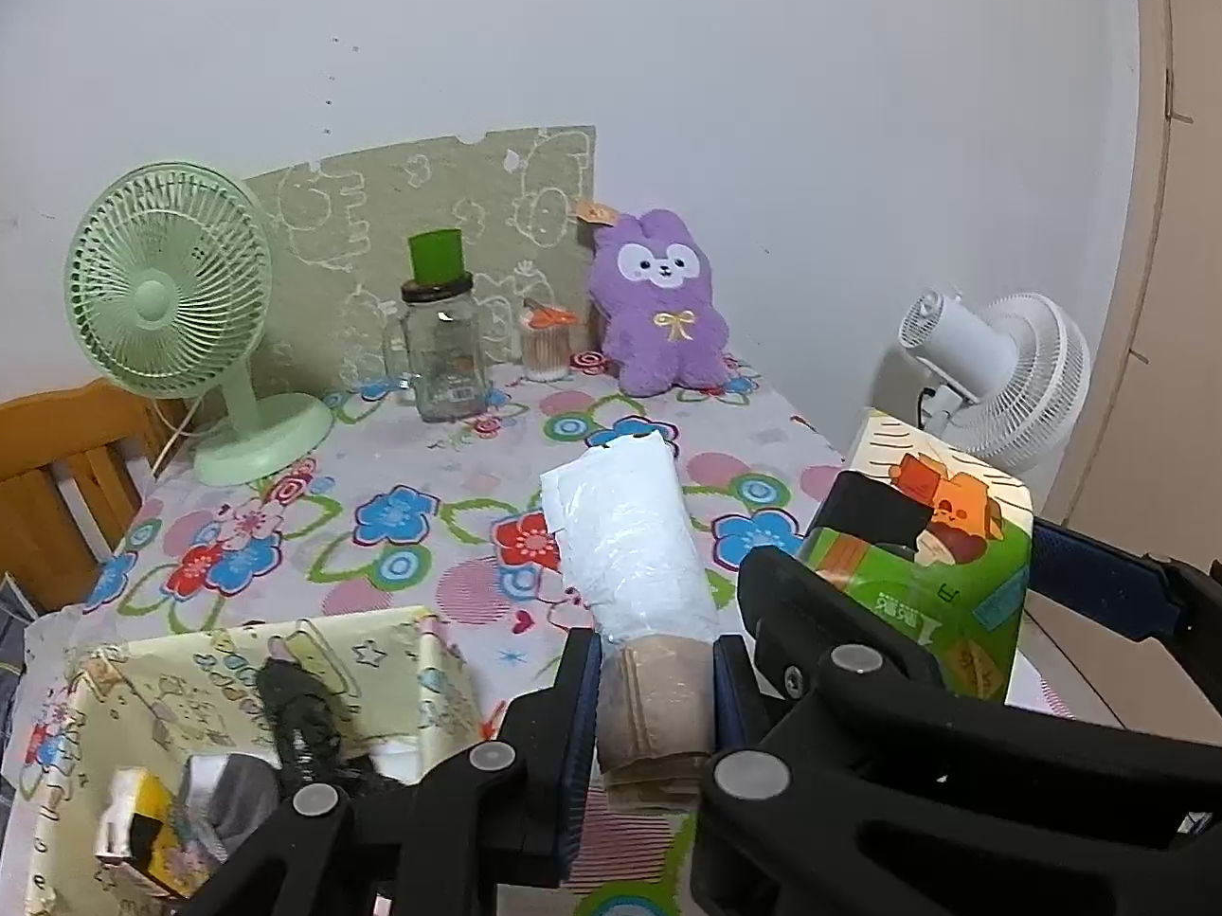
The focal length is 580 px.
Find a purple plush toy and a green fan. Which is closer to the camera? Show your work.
Purple plush toy: pixel (652, 277), depth ≈ 58.2 cm
Green fan: pixel (199, 302), depth ≈ 34.6 cm
Compare the depths: 34.6 < 58.2
Closer: green fan
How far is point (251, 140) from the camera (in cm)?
43.9
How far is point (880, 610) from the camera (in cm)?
11.3
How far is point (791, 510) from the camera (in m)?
0.442
